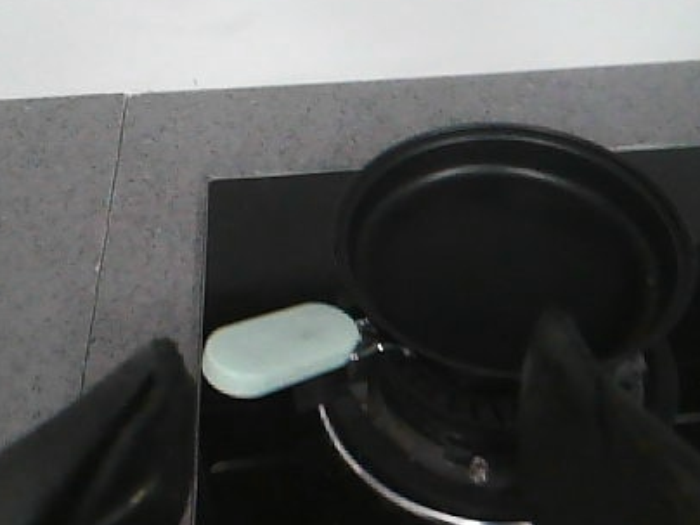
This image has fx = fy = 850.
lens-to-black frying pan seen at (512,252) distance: 16.5 in.
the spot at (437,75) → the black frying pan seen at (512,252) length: 10.0 in.
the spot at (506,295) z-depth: 15.7 in.
